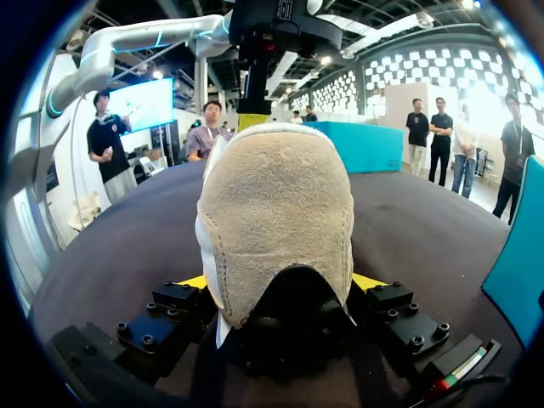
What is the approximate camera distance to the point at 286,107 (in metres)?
6.388

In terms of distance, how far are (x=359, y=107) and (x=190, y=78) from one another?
239.76 inches

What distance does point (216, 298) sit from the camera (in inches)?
2.69

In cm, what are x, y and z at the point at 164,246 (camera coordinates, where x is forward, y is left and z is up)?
(19.0, 15.3, -4.9)

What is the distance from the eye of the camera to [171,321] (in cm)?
5.0

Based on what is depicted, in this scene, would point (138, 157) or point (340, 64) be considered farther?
point (340, 64)

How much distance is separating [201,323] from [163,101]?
2.516 m

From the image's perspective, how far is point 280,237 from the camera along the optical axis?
6.2cm

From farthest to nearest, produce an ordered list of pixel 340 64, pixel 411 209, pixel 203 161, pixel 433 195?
pixel 340 64 > pixel 203 161 > pixel 433 195 > pixel 411 209

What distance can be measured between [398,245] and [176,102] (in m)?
6.722

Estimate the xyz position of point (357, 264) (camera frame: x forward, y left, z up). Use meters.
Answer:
(0.157, -0.071, -0.054)

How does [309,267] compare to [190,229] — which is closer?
[309,267]

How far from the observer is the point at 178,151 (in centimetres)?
414.5

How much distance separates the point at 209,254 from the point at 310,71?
8.035 metres

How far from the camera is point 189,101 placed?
15.755ft

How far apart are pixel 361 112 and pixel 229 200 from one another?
6.598 meters

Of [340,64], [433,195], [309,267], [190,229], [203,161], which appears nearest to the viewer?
[309,267]

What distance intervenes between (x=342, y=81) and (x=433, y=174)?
5189 mm

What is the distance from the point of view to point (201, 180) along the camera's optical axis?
0.472m

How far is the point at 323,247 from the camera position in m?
0.066

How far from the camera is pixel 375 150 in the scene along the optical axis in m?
0.444

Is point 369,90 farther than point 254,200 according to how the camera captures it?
Yes

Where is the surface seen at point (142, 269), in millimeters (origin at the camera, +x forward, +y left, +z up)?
(149, 161, -69)
